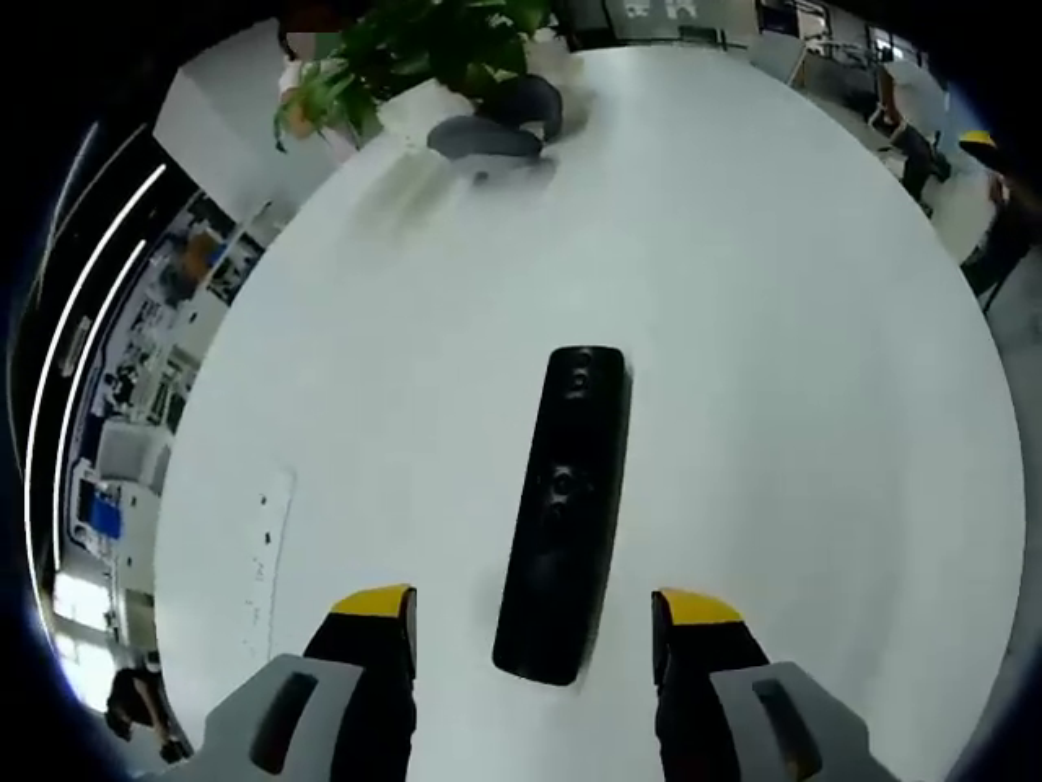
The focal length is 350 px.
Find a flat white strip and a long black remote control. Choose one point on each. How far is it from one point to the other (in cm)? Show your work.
Flat white strip: pixel (261, 548), depth ~ 20.0 cm
Long black remote control: pixel (564, 510), depth ~ 13.6 cm
Gap in the image plane ~ 24.9 cm
Depth gap = 20.0 - 13.6 = 6.4 cm
Distance = sqrt(gap in the image plane**2 + depth gap**2) = sqrt(24.9**2 + 6.4**2) = 25.7 cm
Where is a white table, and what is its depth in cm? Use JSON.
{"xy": [783, 375], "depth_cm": 13.8}
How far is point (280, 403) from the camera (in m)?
0.253
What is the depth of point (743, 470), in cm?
13.0
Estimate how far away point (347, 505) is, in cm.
18.5
